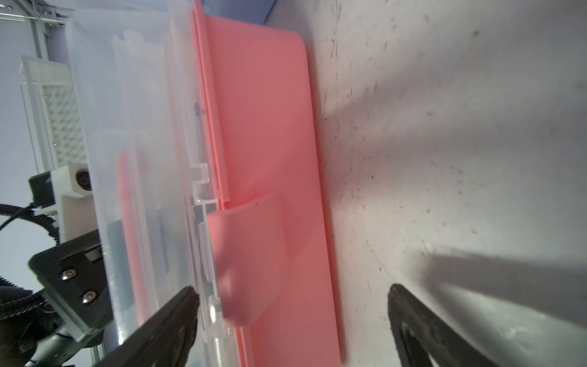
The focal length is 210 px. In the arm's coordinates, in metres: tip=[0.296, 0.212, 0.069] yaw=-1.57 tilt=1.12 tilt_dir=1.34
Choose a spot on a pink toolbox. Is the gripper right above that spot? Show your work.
Pink toolbox: pixel (192, 86)
Spot straight below the gripper: (379, 263)
Offset right in the image ≈ -0.048 m
Offset up in the image ≈ 0.089 m
Image right, in the arm's axes = (cos(yaw), sin(yaw)) = (cos(-1.57), sin(-1.57)) = (0.001, -1.000)
Image up, in the arm's axes = (-sin(yaw), cos(yaw)) = (1.000, 0.001)
Move = offset right × image right + offset up × image up = -0.048 × (0.001, -1.000) + 0.089 × (1.000, 0.001) = (0.089, 0.048) m
Goal = tip + move = (0.296, 0.212) + (0.089, 0.048) = (0.385, 0.260) m
Distance to move = √(0.089² + 0.048²) = 0.101 m
Lined up (within 0.02 m)? 0.101 ≥ 0.02, so no
